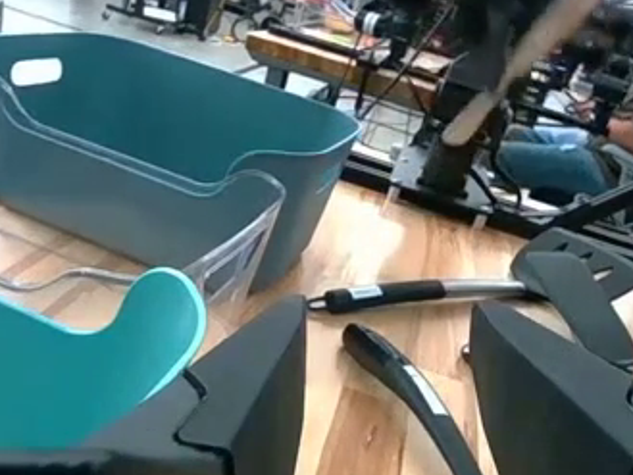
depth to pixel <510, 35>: 48.5 centimetres.
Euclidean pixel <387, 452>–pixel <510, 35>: 32.9 centimetres.
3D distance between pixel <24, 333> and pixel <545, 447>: 23.9 centimetres.
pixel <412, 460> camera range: 37.0 centimetres.
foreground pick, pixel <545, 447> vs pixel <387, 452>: Pixel <545, 447>.
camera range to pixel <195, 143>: 62.6 centimetres.
